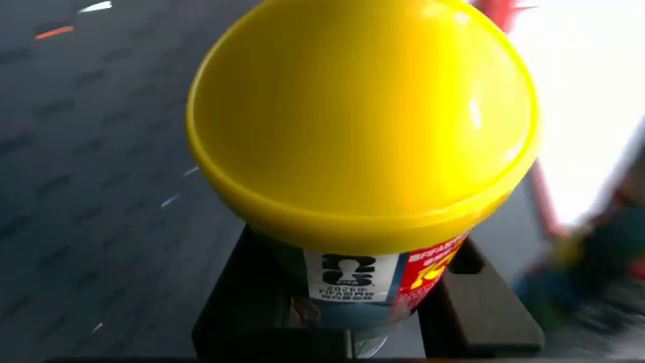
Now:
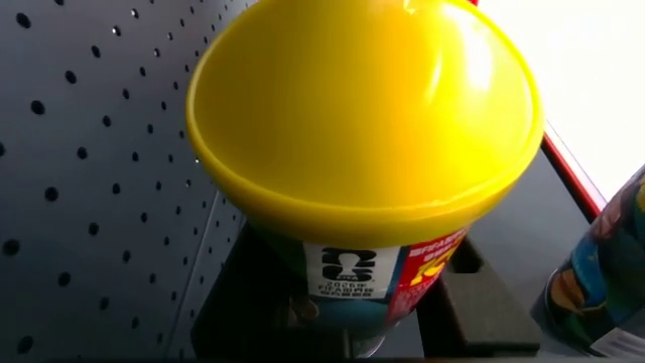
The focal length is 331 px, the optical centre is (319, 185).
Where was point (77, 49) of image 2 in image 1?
[132, 22]
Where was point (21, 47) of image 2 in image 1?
[89, 19]
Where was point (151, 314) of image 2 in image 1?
[154, 251]
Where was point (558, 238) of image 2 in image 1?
[515, 267]
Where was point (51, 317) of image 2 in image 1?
[79, 236]
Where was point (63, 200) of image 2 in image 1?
[101, 147]
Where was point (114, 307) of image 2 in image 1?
[126, 239]
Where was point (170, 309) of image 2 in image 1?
[170, 251]
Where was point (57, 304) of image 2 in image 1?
[85, 227]
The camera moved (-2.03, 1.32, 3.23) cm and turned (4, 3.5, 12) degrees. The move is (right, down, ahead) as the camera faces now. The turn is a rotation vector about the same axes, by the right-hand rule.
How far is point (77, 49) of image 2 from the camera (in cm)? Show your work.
Match in image 1: (132, 22)
Lens distortion: small
Without the rotation = (132, 22) rotated by (-4, -3.5, -12) degrees = (82, 88)
Shift in y = 88 - 49 = 39 px
Pixels from centre = 88 - 185 = -97 px
Depth = (focal length · move down - pixels from centre · move ahead) / shift = (331 · 1.32 - (-97) · 3.23) / 39 = (436.92 - (-313.31)) / 39 = 750.23 / 39 = 19.2 cm
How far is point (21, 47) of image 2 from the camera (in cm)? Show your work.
Match in image 1: (89, 19)
Lens distortion: small
Without the rotation = (89, 19) rotated by (-4, -3.5, -12) degrees = (36, 93)
Shift in y = 93 - 47 = 46 px
Pixels from centre = 93 - 185 = -92 px
Depth = (focal length · move down - pixels from centre · move ahead) / shift = (331 · 1.32 - (-92) · 3.23) / 46 = (436.92 - (-297.16)) / 46 = 734.08 / 46 = 16.0 cm
